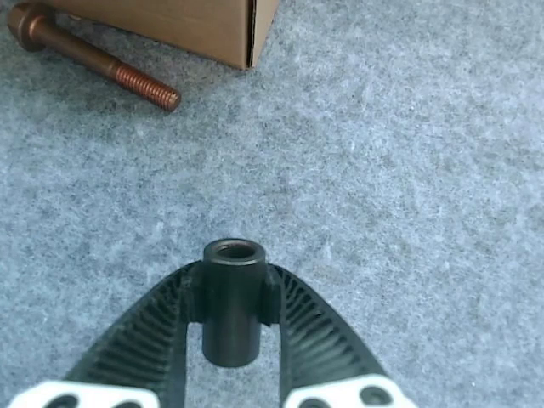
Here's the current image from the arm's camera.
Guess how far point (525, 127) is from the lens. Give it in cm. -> 17.0 centimeters
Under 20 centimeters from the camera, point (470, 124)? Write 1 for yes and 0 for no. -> 1
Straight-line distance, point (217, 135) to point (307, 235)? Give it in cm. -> 5.5 centimeters
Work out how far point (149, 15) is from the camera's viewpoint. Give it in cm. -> 14.6 centimeters
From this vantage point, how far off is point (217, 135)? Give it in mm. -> 159 millimeters
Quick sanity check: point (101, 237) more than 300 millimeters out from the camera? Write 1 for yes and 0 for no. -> 0
